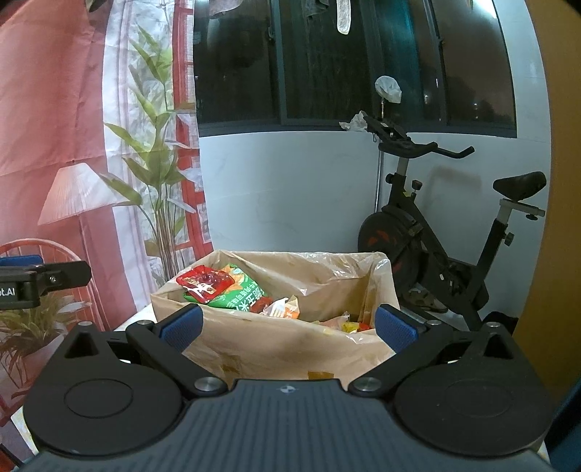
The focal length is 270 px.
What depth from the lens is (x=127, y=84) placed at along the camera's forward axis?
0.570 metres

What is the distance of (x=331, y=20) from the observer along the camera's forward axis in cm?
142.4

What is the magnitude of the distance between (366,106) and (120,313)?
183.8 cm

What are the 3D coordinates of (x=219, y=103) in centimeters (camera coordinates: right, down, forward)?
(-35.8, -72.8, 129.0)

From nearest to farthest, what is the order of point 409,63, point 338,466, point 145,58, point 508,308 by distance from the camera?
1. point 338,466
2. point 145,58
3. point 508,308
4. point 409,63

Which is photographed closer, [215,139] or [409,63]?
[215,139]

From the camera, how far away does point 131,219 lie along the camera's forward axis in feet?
2.197

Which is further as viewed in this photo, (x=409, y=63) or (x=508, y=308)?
(x=409, y=63)

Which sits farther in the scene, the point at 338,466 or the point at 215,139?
the point at 215,139

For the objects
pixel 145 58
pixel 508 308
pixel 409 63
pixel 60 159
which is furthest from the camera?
pixel 409 63

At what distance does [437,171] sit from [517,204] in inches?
24.92

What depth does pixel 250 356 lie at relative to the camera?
0.287 meters

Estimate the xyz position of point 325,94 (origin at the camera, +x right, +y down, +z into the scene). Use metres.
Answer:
(0.248, -0.923, 1.545)

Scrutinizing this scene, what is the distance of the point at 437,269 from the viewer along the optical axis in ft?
3.671

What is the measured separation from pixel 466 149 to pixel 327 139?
0.776 meters

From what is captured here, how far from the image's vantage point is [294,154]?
1.394m

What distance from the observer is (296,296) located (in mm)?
454

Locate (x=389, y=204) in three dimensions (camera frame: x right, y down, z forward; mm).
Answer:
(541, -183, 1350)

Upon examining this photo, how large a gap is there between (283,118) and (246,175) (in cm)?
42.8

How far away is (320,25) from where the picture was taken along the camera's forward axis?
1412 mm

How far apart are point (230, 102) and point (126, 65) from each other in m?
0.820

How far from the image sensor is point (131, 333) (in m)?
0.077

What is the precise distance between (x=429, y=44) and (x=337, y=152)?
1006 mm
